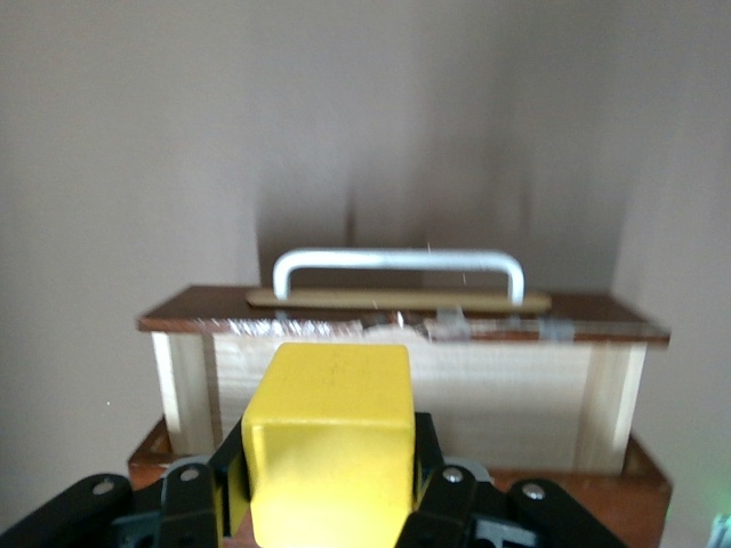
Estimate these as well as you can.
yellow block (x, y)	<330, 438>
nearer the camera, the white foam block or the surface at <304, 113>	Not in this picture.
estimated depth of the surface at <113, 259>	46.1 centimetres.
